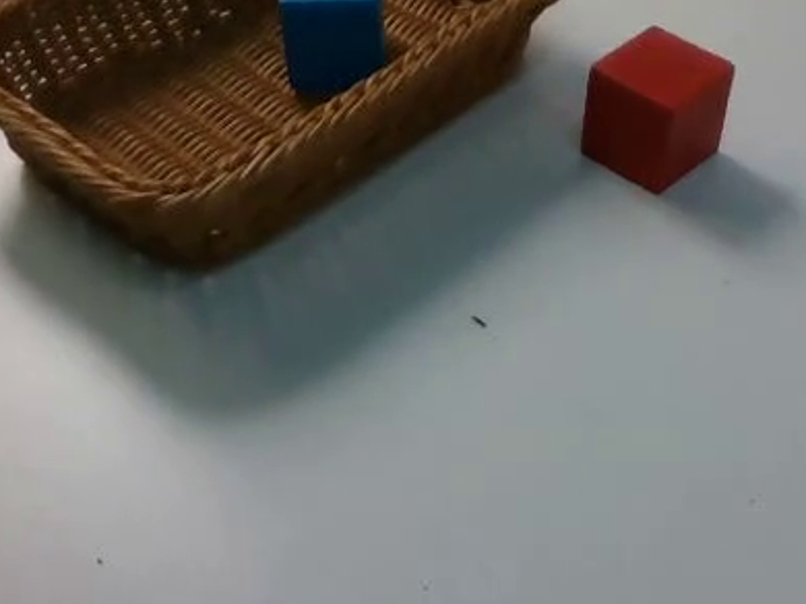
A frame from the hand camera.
Question: Identify the one closer to the camera: the red cube near (658, 94) or the wicker basket near (125, 67). Use a full sentence.
Answer: Between the red cube near (658, 94) and the wicker basket near (125, 67), the one closer to the camera is the red cube.

Question: Would you mind estimating how wide the red cube near (658, 94) is? Use a full sentence.
Answer: The width across the red cube near (658, 94) works out to 7.3 centimeters.

Question: camera to the blue cube near (331, 11) distance pls
Use a full sentence.
Answer: The range from the camera to the blue cube near (331, 11) is 61.3 centimeters.

